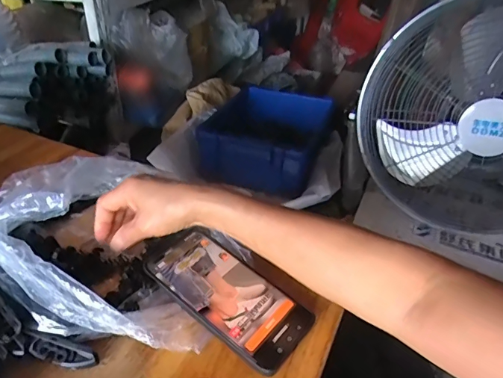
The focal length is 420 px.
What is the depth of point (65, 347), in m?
0.349
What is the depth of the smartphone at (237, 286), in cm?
41.1
